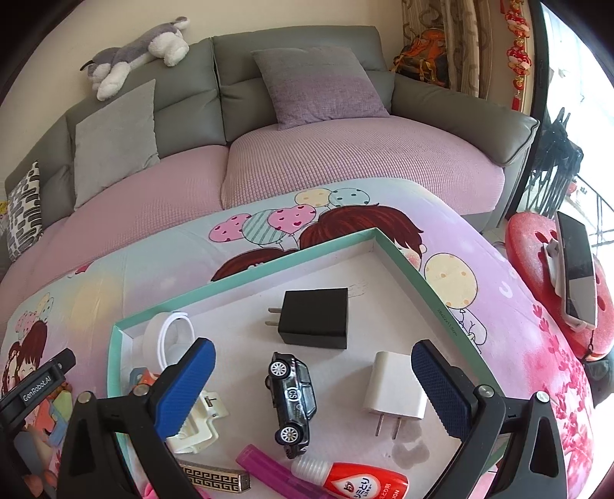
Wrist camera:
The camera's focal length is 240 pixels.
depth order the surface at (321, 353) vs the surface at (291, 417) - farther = The surface at (321, 353)
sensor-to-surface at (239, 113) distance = 27.3 in
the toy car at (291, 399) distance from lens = 5.0 in
